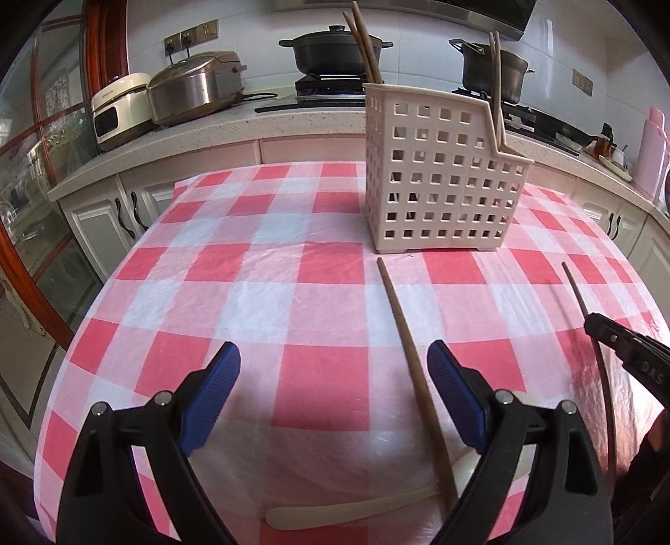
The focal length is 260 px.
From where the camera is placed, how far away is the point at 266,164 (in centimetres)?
43.8

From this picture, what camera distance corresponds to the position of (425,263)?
0.748 ft

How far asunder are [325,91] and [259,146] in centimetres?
26.2

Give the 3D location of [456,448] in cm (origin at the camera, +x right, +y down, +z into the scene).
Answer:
(7.1, 10.0, 11.3)

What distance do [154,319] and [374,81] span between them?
287mm

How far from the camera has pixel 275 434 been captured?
0.413 ft

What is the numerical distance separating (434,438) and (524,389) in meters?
0.077

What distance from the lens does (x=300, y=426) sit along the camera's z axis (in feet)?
0.427

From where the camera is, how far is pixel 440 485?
0.098 m

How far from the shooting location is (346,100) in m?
0.489

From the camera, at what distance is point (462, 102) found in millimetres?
138

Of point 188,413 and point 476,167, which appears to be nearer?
point 188,413

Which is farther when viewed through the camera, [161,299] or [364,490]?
[161,299]

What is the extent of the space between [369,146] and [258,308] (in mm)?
171

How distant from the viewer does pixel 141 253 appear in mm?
258

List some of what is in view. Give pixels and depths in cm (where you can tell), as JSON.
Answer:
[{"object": "cream perforated basket", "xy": [439, 188], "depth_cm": 19.1}, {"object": "rice cooker", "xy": [192, 88], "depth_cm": 47.3}, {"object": "counter", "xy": [268, 122], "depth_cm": 36.8}, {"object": "white appliance", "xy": [119, 109]}, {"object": "white spoon", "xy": [347, 507]}, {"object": "pink bottle", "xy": [653, 151]}]

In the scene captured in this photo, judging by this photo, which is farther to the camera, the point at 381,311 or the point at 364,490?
the point at 381,311

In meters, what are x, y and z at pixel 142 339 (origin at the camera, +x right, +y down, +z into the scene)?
(-0.162, 0.054, 0.170)
